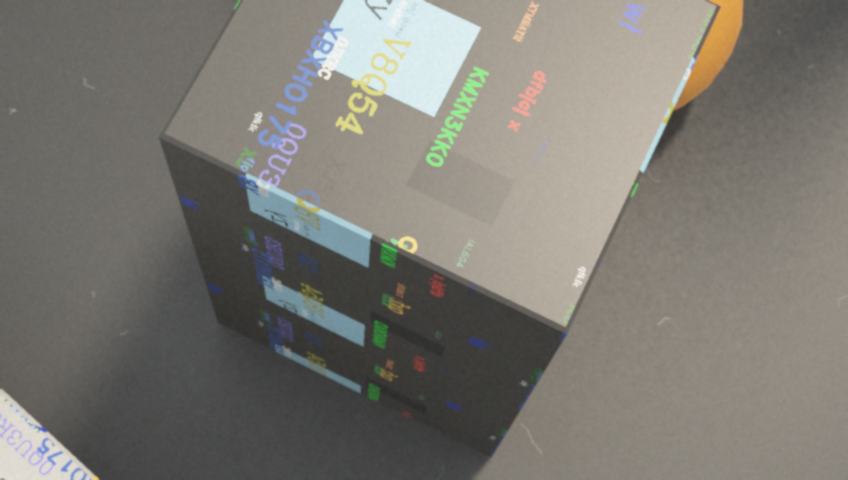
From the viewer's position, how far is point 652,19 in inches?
10.26

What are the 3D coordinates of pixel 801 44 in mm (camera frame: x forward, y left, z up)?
(404, -103, 54)

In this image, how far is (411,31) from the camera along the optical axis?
0.257m

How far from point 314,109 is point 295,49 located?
12 mm

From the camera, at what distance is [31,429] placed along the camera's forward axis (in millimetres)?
289

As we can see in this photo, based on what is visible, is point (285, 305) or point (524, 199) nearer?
point (524, 199)

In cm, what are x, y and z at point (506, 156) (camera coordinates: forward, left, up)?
(25.1, -1.4, 1.4)

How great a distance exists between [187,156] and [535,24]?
2.55 inches

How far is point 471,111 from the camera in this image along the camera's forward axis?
253 mm

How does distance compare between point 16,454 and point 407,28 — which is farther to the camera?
point 16,454

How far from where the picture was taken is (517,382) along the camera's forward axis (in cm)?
28.7

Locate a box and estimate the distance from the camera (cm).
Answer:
(423,183), 24.9 cm

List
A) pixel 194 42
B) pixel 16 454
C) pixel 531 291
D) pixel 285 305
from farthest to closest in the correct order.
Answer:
pixel 194 42
pixel 285 305
pixel 16 454
pixel 531 291

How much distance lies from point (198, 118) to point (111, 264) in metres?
0.134

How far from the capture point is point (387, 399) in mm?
359

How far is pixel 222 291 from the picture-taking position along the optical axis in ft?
1.102

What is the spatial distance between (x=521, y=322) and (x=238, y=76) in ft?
0.210

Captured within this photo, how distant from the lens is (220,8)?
39.8 cm
